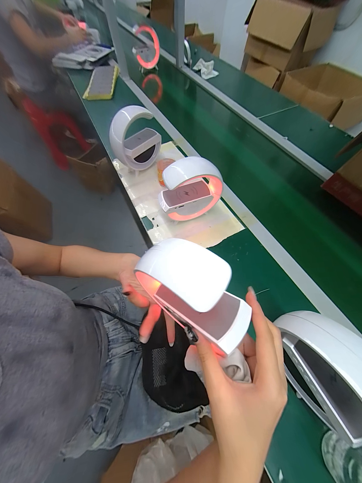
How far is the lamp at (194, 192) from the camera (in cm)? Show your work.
Edges: (189, 156), (189, 220)
Actual size ≈ 15.2 cm
Apparent size = 220 - 156 = 64 px
Focal length ≈ 160 px
Depth = focal length × actual size / apparent size = 160 × 15.2 / 64 = 38.0 cm
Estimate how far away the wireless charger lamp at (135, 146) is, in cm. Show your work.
Edges: (136, 105), (136, 171)
Actual size ≈ 20.2 cm
Apparent size = 171 - 105 = 66 px
Depth = focal length × actual size / apparent size = 160 × 20.2 / 66 = 49.0 cm
